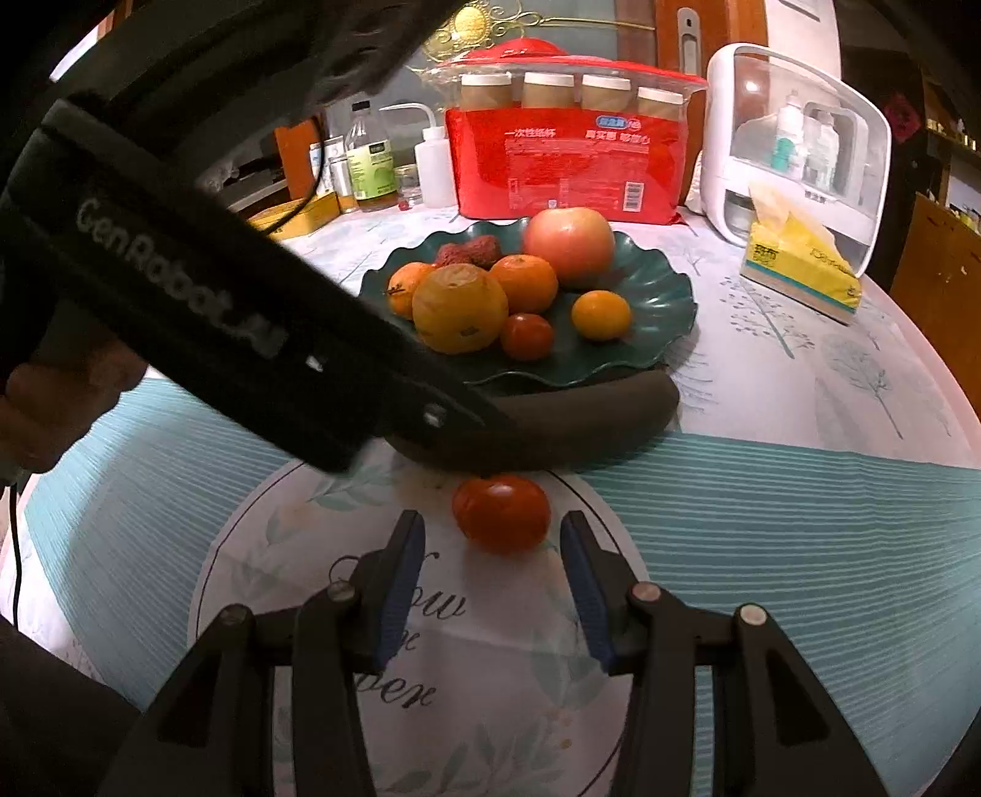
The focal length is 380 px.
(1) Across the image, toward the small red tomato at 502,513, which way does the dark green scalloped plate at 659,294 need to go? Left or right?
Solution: left
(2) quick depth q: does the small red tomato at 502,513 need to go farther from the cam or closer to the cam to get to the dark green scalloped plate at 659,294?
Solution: farther
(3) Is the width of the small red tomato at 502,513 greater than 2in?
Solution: nope
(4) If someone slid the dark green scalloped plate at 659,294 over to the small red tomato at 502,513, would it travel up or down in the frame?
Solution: down
